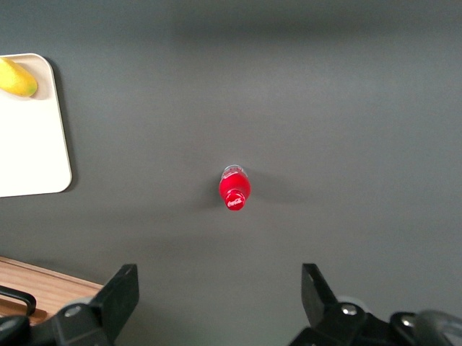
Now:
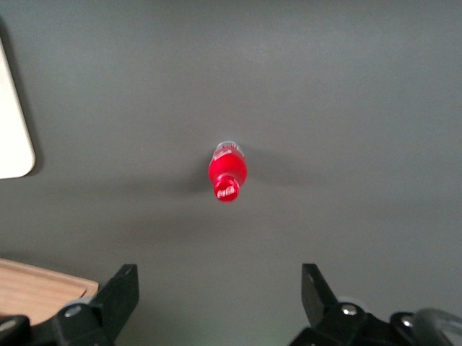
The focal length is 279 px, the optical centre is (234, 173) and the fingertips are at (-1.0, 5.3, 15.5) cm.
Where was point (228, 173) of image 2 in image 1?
[236, 188]
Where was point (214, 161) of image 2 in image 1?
[224, 179]
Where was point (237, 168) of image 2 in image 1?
[243, 185]
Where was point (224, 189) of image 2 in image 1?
[233, 200]
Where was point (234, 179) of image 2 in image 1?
[241, 192]
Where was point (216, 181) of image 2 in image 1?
[226, 194]
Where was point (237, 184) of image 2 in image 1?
[243, 196]
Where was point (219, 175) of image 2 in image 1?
[228, 190]
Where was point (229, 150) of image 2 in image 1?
[235, 171]
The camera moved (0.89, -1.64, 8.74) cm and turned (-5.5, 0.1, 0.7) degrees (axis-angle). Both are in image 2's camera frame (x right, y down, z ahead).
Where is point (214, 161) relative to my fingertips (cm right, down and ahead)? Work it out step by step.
In image 1: (224, 179)
Lens distortion: small
Without the rotation = (224, 179) rotated by (5.5, -0.1, -0.7) degrees = (223, 152)
Shift in x = 223 - 214 = 9 px, too small to triangulate
Estimated depth ≈ 35.5 cm
Right of the camera = (x - centre x) · depth / focal length = (214 - 234) · 35.5 / 279 = -2.5 cm
Down from the camera = (y - centre y) · depth / focal length = (161 - 173) · 35.5 / 279 = -1.5 cm
From the fingertips = (right, down, depth) - fingertips = (-2.5, -1.5, 35.5) - (-1.0, 5.3, 15.5) = (-1.5, -6.8, 20.0) cm
Between the fingers? no
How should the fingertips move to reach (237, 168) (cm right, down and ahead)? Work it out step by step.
In image 1: (243, 185)
Lens distortion: small
Without the rotation = (243, 185) rotated by (5.5, -0.1, -0.7) degrees = (242, 158)
Shift in y = 158 - 168 = -10 px
Pixels from centre = 158 - 173 = -15 px
Depth = (focal length · move down - pixels from centre · move ahead) / shift = (279 · (-1.64) - (-15) · 8.74) / (-10) = (-457.56 - (-131.1)) / (-10) = -326.46 / (-10) = 32.6 cm
Right of the camera = (x - centre x) · depth / focal length = (237 - 234) · 32.6 / 279 = 0.4 cm
Down from the camera = (y - centre y) · depth / focal length = (168 - 173) · 32.6 / 279 = -0.6 cm
From the fingertips = (right, down, depth) - fingertips = (0.4, -0.6, 32.6) - (-1.0, 5.3, 15.5) = (1.4, -5.9, 17.1) cm
Between the fingers? no
